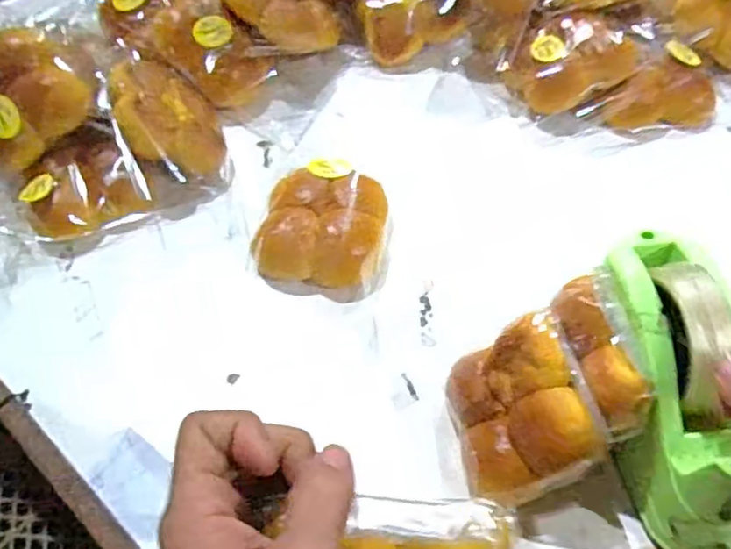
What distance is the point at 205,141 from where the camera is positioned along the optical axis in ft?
1.91

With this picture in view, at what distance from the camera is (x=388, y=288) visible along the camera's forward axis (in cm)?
53.2

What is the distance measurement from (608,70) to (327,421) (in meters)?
0.43

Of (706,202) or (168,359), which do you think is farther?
(706,202)

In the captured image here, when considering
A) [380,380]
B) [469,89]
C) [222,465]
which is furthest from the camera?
[469,89]

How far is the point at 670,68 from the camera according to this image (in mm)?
636

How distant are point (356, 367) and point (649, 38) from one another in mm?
446

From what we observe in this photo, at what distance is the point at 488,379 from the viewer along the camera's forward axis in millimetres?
438

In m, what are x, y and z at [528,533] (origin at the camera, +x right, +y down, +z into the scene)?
(0.109, 0.173, 0.429)

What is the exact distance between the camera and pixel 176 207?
0.57 meters

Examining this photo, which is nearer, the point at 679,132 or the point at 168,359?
the point at 168,359

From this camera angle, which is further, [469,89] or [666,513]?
[469,89]

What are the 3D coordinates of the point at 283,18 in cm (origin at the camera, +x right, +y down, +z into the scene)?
(-8.0, -25.0, 62.8)

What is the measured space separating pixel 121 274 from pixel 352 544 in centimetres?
37.8

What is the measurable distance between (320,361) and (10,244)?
286mm

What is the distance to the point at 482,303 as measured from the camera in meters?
0.52

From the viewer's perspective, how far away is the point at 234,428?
0.803ft

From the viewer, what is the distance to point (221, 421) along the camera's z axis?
0.25m

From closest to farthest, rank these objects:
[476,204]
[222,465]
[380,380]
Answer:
[222,465], [380,380], [476,204]

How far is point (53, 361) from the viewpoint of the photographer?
0.49m

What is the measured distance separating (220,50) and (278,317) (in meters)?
0.28

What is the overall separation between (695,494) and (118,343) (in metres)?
0.42

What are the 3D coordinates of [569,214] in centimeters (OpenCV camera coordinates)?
(18.1, -5.3, 57.1)
